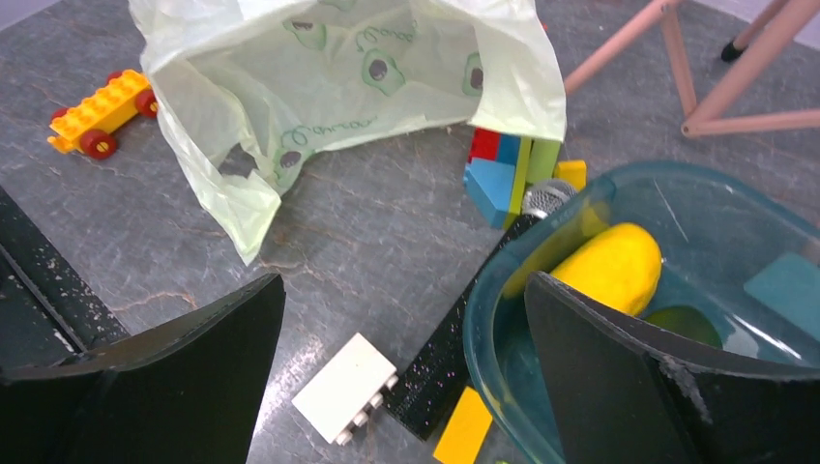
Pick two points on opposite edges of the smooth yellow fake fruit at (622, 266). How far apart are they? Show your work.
Physical size ≈ 5.6 cm
Edge pixels: (584, 244), (656, 285)
Size in pixels = √((656 − 584)² + (285 − 244)²) = 83 px
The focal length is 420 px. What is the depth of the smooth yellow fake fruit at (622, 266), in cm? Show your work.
Depth = focal length × physical size ÷ size in pixels = 420 × 5.6 ÷ 83 = 28.3 cm
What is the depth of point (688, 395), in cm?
6.4
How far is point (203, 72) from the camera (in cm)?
29.2
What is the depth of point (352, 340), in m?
0.295
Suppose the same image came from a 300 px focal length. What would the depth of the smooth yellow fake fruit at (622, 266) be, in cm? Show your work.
Depth = focal length × physical size ÷ size in pixels = 300 × 5.6 ÷ 83 = 20.2 cm
